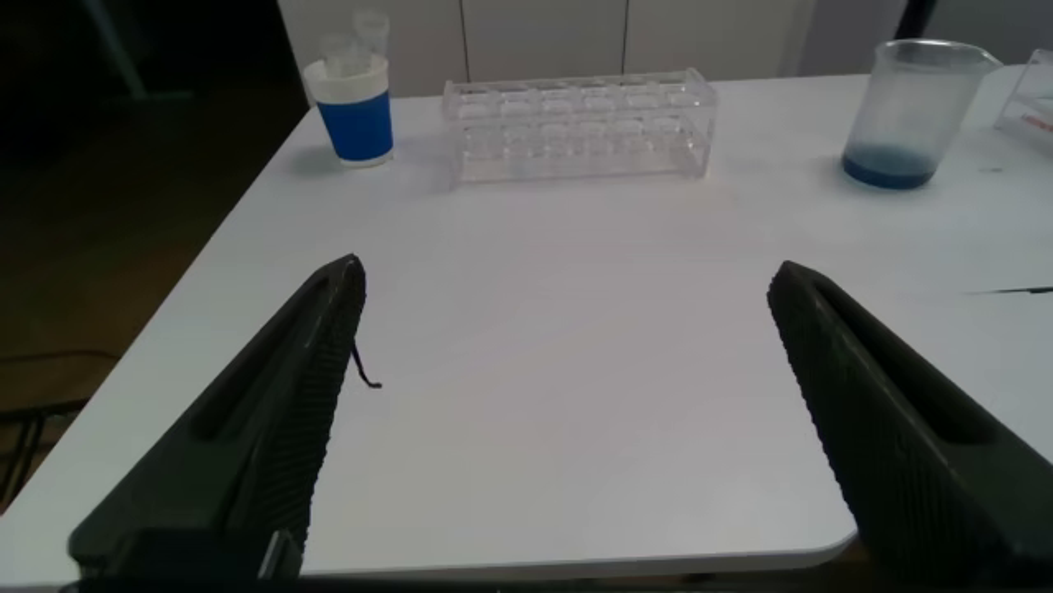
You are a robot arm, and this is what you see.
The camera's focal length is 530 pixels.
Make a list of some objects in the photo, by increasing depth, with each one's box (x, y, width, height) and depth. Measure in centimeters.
1. clear plastic beaker: [842, 40, 158, 149], 40.6 cm
2. clear plastic box: [443, 69, 274, 115], 46.8 cm
3. blue and white paper cup: [303, 54, 90, 114], 49.3 cm

